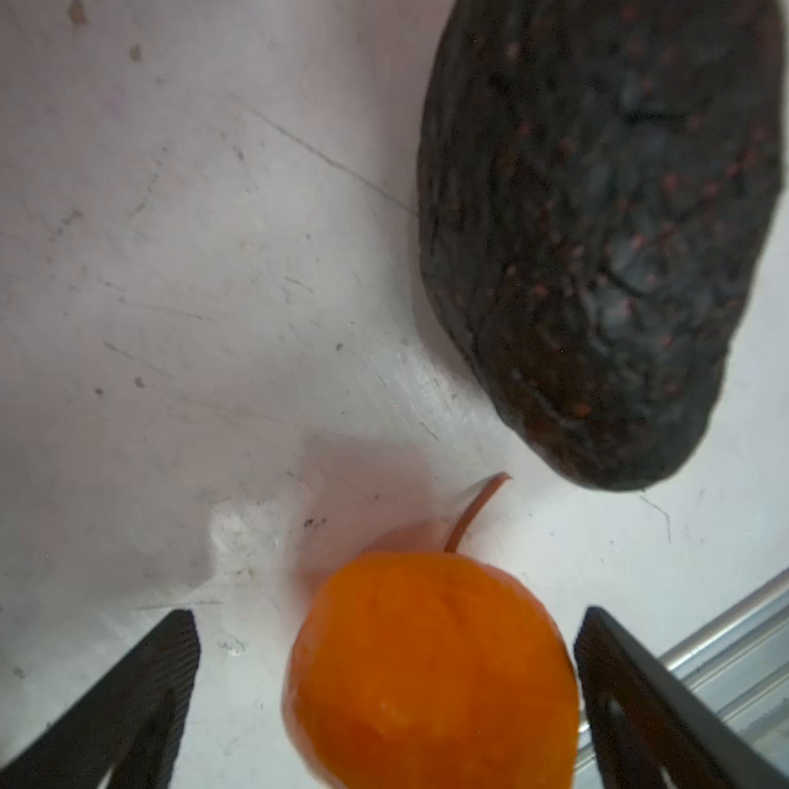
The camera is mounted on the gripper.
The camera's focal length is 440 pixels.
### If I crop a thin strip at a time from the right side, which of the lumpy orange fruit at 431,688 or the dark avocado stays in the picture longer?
The lumpy orange fruit.

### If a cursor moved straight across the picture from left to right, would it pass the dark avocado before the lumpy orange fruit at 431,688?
No.

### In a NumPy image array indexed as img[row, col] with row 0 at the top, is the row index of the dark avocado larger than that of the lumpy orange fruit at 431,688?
No.

